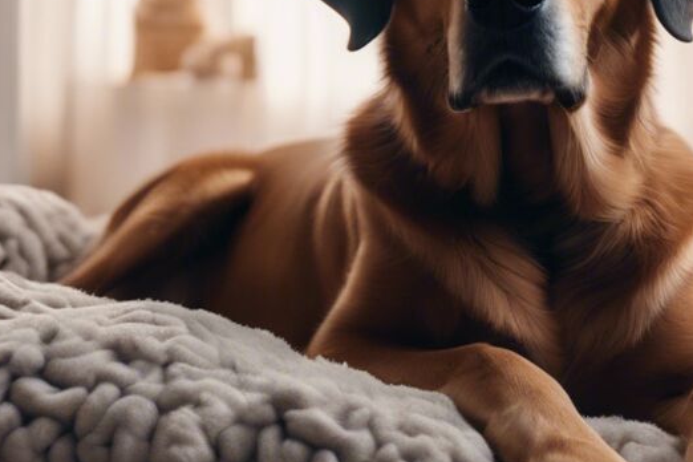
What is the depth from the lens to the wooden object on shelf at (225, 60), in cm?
357.8
